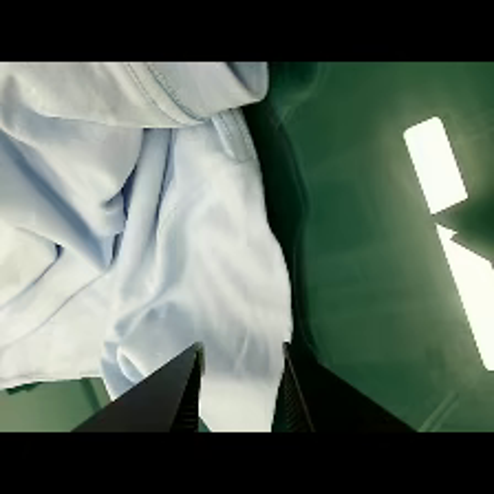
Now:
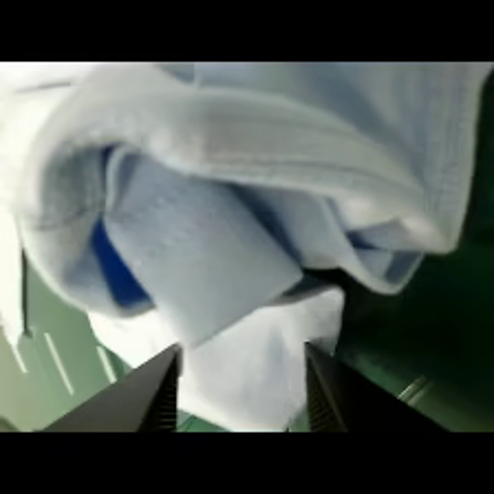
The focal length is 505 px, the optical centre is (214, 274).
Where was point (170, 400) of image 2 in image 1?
on the gripper
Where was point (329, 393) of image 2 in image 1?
on the gripper
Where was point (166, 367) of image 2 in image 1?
on the gripper
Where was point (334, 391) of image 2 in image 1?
on the gripper
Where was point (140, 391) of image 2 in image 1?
on the gripper
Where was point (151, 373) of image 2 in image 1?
on the gripper
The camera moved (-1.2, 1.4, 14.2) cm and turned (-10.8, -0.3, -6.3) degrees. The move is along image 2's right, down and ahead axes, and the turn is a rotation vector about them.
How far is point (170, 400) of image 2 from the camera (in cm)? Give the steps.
Same point in image 1: it moves with the camera, so can't triangulate
Depth ≈ 17.9 cm
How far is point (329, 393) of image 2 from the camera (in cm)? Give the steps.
Same point in image 1: it moves with the camera, so can't triangulate
Depth ≈ 15.4 cm
